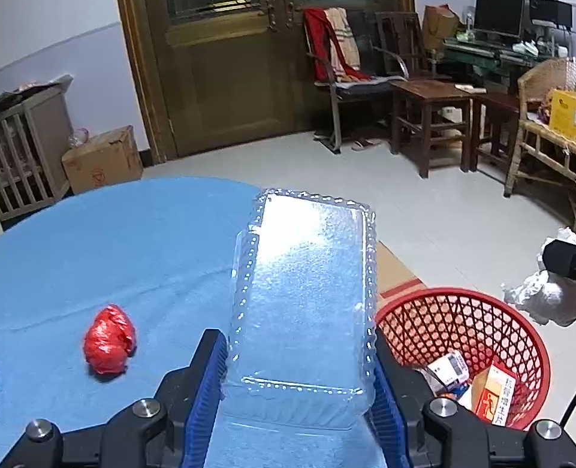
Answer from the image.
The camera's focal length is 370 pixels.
What's the camera's distance to the red wad located at (x=109, y=341)? No need to be exact.
Close to 0.4 meters.

Checking: how far is the blue table located at (x=147, y=265) from my camera right now? No need to be exact.
0.5 meters or so.

Depth of the wicker chair located at (x=557, y=138) from the viewer? No need to be exact.
Around 1.3 meters.

How far is the surface at (x=127, y=247) from me, looking through this camera? No need to be exact.
It's about 0.6 meters away.

Say whether the surface at (x=138, y=93) sits closer to the lens than the red basket located at (x=470, y=331) does.
No

